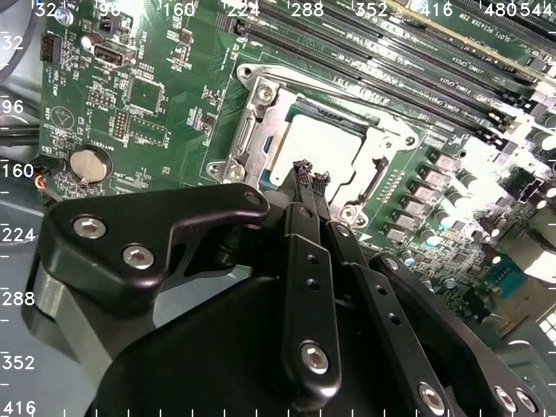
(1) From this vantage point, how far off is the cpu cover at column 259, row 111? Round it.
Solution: Approx. 18 centimetres
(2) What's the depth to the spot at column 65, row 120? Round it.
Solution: Approx. 18 centimetres
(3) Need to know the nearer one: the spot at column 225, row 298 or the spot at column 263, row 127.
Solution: The spot at column 225, row 298
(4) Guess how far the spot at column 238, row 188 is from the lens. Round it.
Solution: Approx. 11 centimetres
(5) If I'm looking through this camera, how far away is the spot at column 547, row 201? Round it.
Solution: Approx. 20 centimetres
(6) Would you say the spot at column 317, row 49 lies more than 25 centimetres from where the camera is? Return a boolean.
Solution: False
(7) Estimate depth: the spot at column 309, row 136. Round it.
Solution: Approx. 18 centimetres
